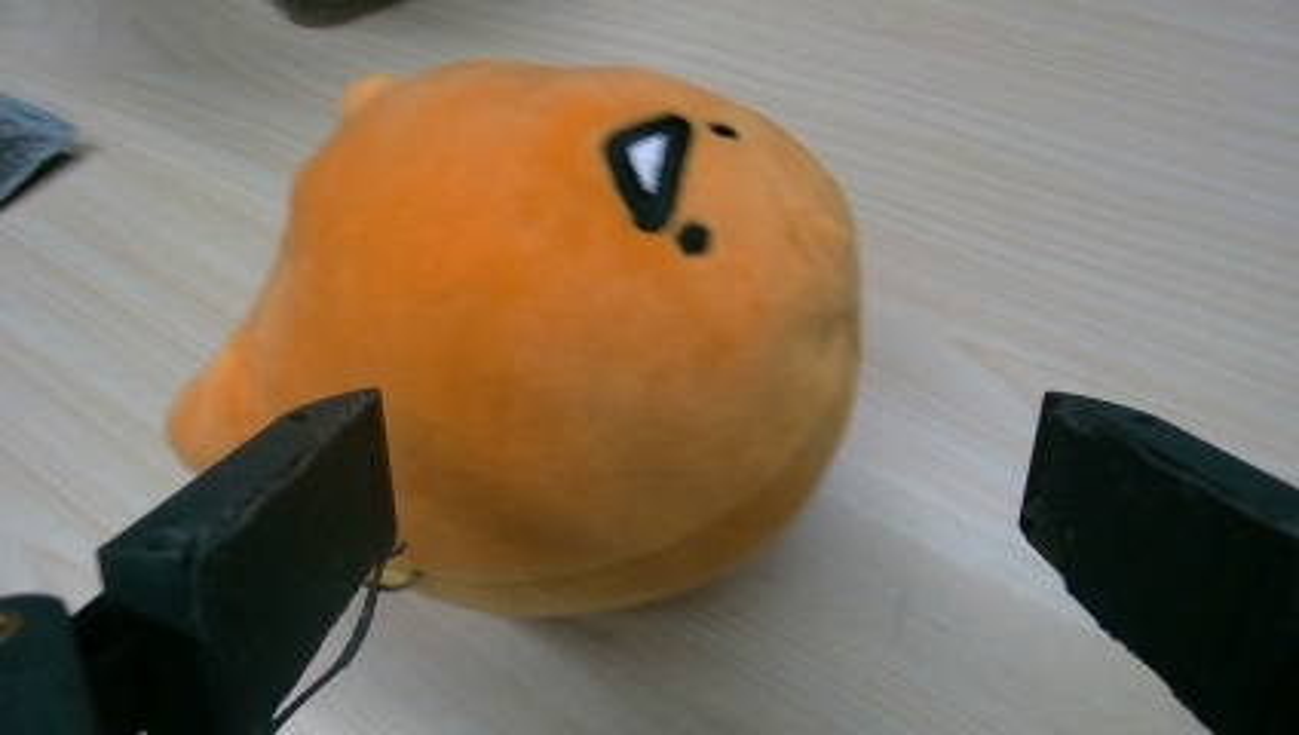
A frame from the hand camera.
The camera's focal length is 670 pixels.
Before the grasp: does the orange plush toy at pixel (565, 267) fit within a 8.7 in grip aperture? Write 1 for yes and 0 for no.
1
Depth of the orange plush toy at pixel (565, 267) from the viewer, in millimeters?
107
